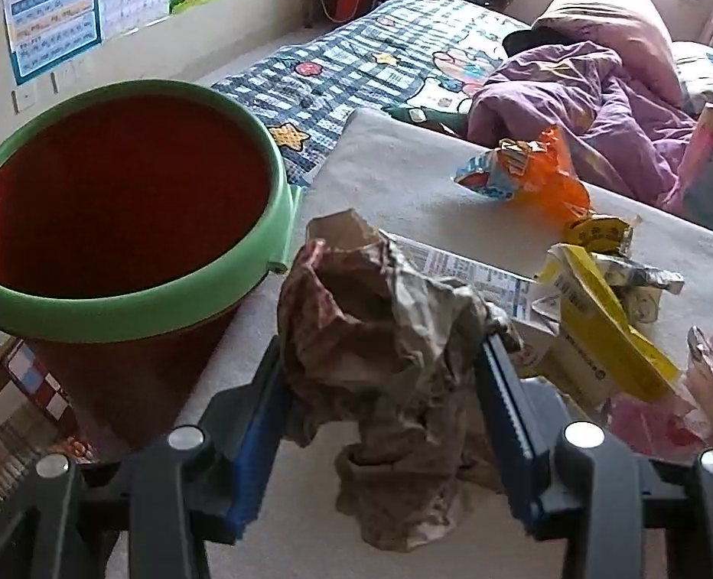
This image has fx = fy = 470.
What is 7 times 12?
7 times 12 is 84.
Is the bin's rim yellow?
No, it's green.
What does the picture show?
A gripper holds a crumpled brown piece of paper over a pale surface scattered with wrappers and boxes, next to an open bin, with a bed behind.
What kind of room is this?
It looks like a bedroom, with a bed in the background.
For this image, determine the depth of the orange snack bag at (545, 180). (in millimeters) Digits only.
352
